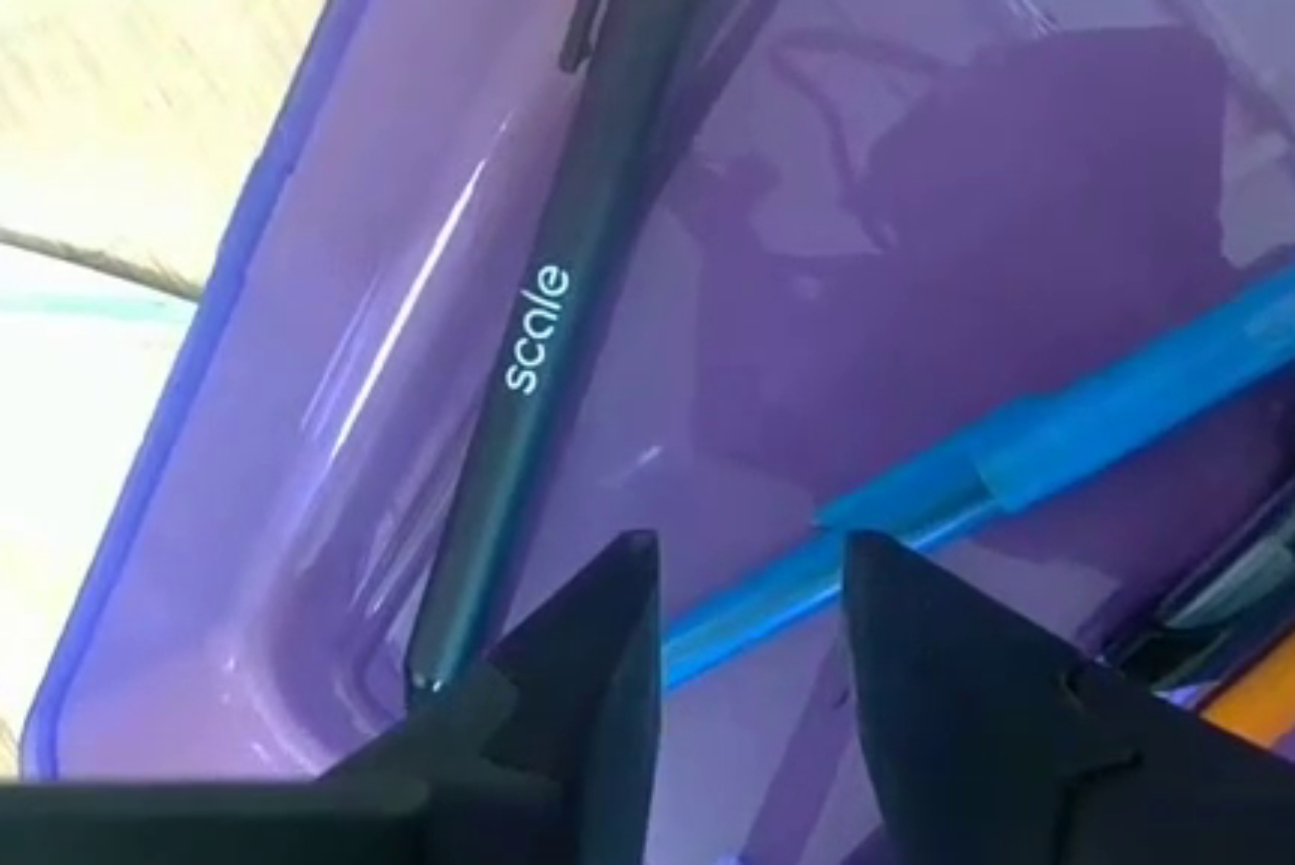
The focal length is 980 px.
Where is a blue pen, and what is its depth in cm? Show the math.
Position in the image: (1051, 438)
Endpoints: (980, 422), (1023, 507)
Size in the image = √((1023 − 980)² + (507 − 422)²) = 95 px
True size ≈ 1.1 cm
Distance from the camera = focal length × true size / size in the image = 980 × 1.1 / 95 = 11.3 cm
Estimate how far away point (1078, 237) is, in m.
0.11
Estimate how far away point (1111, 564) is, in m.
0.12
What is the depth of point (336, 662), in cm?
17.1
